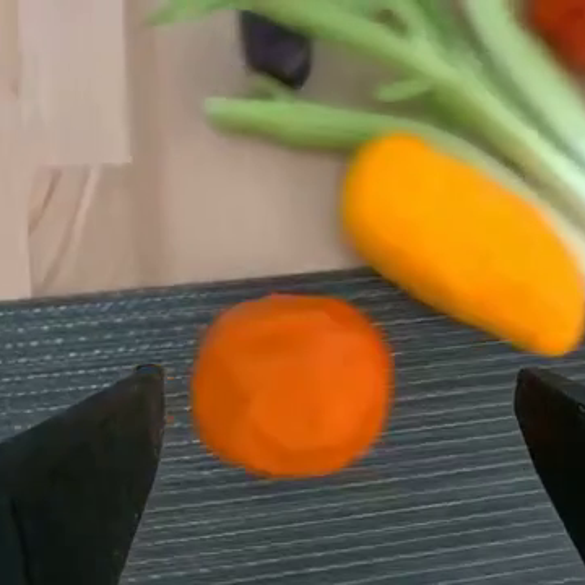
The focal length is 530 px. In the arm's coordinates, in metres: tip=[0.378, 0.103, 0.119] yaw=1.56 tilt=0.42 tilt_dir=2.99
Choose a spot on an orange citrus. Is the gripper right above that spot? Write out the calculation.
Orange citrus: pixel (291, 382)
Spot straight below the gripper: (317, 363)
Offset right in the picture ≈ -0.009 m
Offset up in the picture ≈ -0.006 m
Picture right, in the arm's axes = (cos(yaw), sin(yaw)) = (cos(1.56), sin(1.56)) = (0.011, 1.000)
Picture up, in the arm's axes = (-sin(yaw), cos(yaw)) = (-1.000, 0.011)
Move = offset right × picture right + offset up × picture up = -0.009 × (0.011, 1.000) + (-0.006) × (-1.000, 0.011) = (0.006, -0.009) m
New position = tip + move = (0.378, 0.103) + (0.006, -0.009) = (0.384, 0.094) m
Distance to move = √(0.006² + (-0.009)²) = 0.011 m
Lined up (within 0.02 m)? 0.011 < 0.02, so yes
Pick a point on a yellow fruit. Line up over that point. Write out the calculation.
Yellow fruit: pixel (467, 244)
Spot straight below the gripper: (317, 363)
Offset right in the picture ≈ 0.059 m
Offset up in the picture ≈ 0.044 m
Picture right, in the arm's axes = (cos(yaw), sin(yaw)) = (cos(1.56), sin(1.56)) = (0.011, 1.000)
Picture up, in the arm's axes = (-sin(yaw), cos(yaw)) = (-1.000, 0.011)
Move = offset right × picture right + offset up × picture up = 0.059 × (0.011, 1.000) + 0.044 × (-1.000, 0.011) = (-0.043, 0.059) m
New position = tip + move = (0.378, 0.103) + (-0.043, 0.059) = (0.335, 0.162) m
Distance to move = √((-0.043)² + 0.059²) = 0.073 m
Lined up before moving (within 0.02 m)? 0.073 ≥ 0.02, so no
